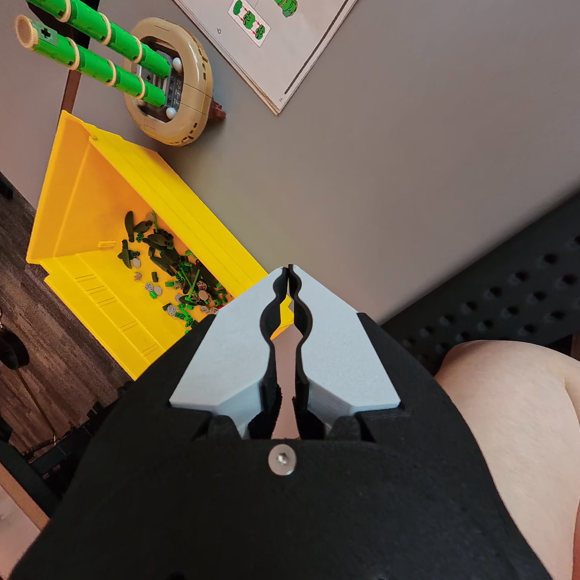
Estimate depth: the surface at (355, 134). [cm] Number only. 23.9
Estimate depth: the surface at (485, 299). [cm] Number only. 22.3
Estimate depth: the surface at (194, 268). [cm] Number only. 34.7
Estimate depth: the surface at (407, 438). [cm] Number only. 5.7
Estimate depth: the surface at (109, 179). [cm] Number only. 30.4
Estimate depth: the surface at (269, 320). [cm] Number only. 10.1
